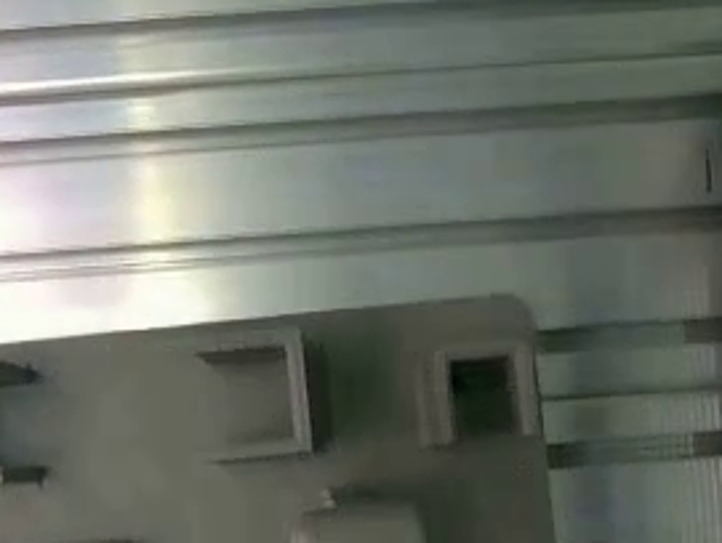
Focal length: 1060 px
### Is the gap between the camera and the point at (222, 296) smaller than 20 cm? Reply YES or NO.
NO

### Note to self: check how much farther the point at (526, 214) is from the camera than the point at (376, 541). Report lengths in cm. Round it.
16 cm

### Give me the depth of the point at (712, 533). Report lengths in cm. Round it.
36 cm

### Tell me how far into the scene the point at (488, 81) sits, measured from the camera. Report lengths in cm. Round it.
38 cm

